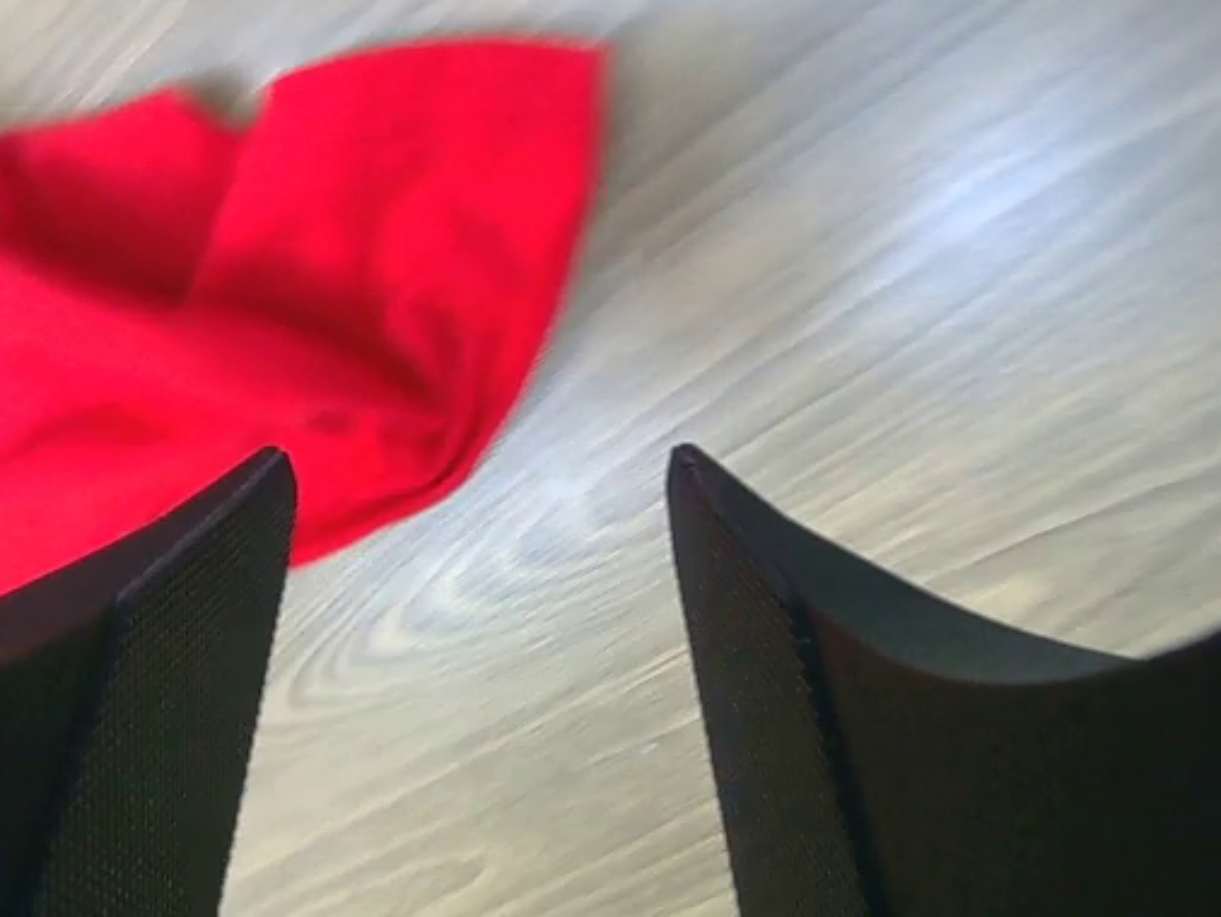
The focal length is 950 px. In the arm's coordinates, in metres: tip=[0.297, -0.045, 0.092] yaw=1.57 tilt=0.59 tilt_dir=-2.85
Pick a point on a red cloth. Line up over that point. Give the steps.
Red cloth: pixel (10, 343)
Where the gripper would land: (546, 331)
Offset right in the picture ≈ -0.122 m
Offset up in the picture ≈ -0.001 m
Picture right, in the arm's axes = (cos(yaw), sin(yaw)) = (cos(1.57), sin(1.57)) = (0.001, 1.000)
Picture up, in the arm's axes = (-sin(yaw), cos(yaw)) = (-1.000, 0.001)
Move = offset right × picture right + offset up × picture up = -0.122 × (0.001, 1.000) + (-0.001) × (-1.000, 0.001) = (0.001, -0.122) m
New position = tip + move = (0.297, -0.045) + (0.001, -0.122) = (0.298, -0.167) m
Length of the move = √(0.001² + (-0.122)²) = 0.122 m
Already lined up (within 0.02 m)? 0.122 ≥ 0.02, so no
